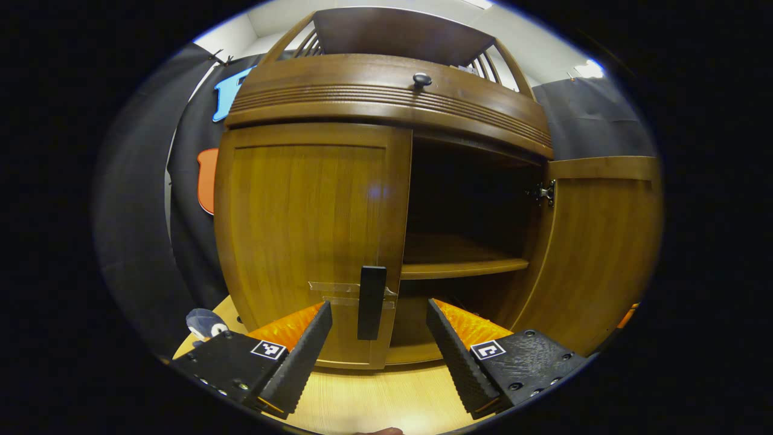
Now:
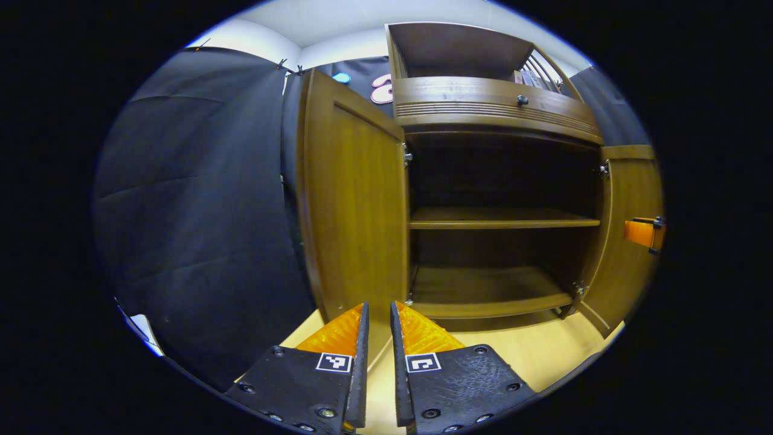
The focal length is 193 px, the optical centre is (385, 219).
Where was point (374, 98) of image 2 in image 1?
hidden
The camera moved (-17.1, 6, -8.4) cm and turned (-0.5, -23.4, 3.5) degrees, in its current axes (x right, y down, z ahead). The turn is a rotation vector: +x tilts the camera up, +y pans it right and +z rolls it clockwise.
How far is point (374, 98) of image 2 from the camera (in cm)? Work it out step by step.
Match in image 1: hidden, so can't triangulate
Depth: about 68.1 cm
